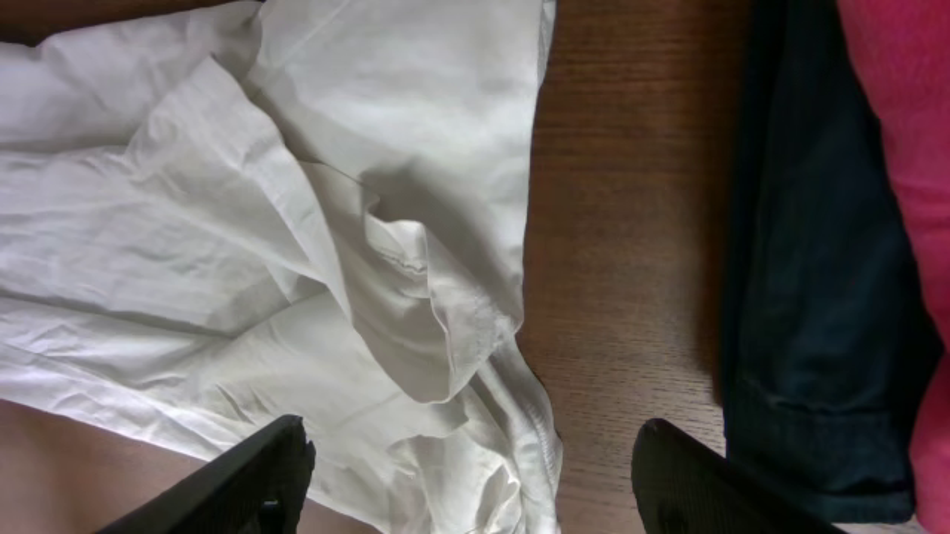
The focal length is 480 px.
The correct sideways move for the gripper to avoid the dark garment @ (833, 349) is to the left.
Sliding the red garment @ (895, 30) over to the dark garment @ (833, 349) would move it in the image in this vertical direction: down.
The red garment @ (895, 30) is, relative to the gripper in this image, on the right.
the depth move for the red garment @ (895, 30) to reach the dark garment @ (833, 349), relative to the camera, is farther
